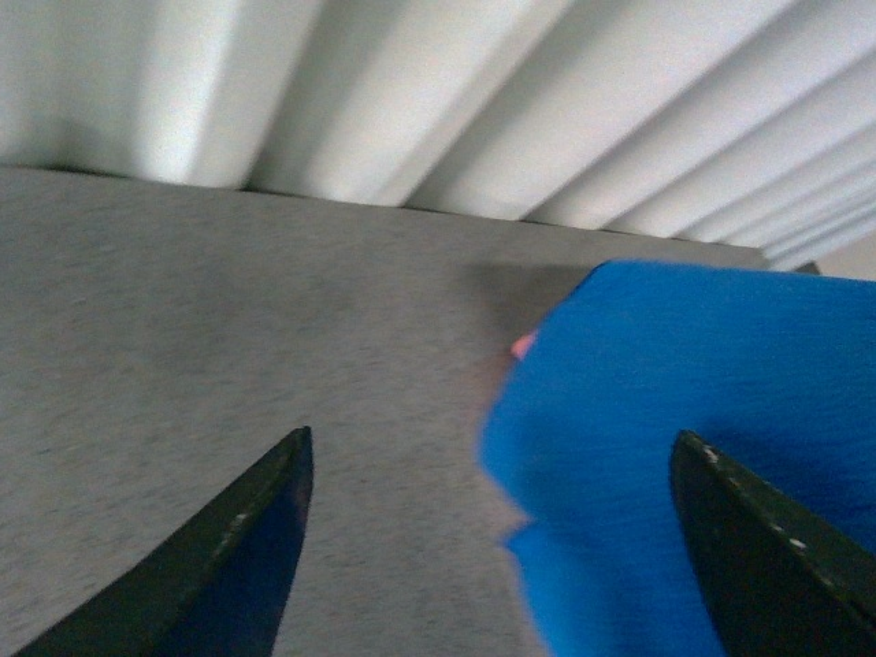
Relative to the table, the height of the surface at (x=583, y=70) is 210 mm.
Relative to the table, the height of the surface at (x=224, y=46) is 161 mm.
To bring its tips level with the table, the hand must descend 285 mm.
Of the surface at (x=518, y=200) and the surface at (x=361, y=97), the surface at (x=361, y=97) is higher.
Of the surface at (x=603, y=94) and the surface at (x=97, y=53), the surface at (x=97, y=53) is lower.
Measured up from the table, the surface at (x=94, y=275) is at 0 mm.
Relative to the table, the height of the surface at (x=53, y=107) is 52 mm.
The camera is 364 mm above the table.
